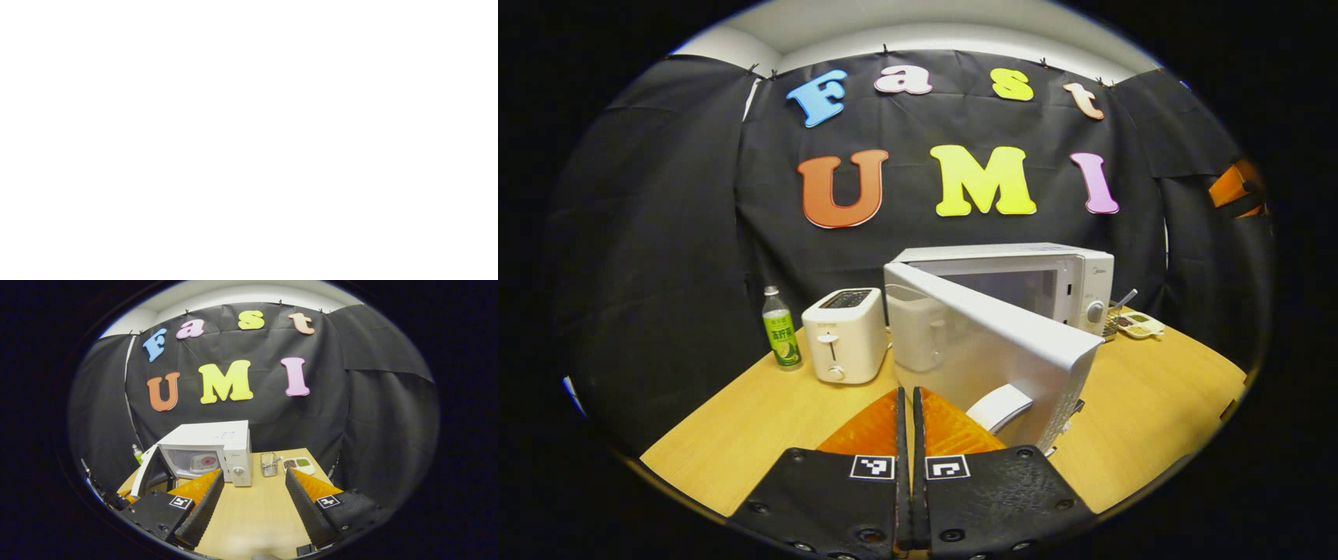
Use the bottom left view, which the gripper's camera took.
What depth does the camera see pixel (235, 459) at (centimetres)? -> 43.8
How far is the pale wooden table at (256, 513) from me, looking through this camera (centimetres)? -> 35.2
how far away is pixel (224, 366) from the camera in this shot
Use centimetres. -> 76.8
What's the depth to pixel (239, 491) (centimetres)? -> 47.8
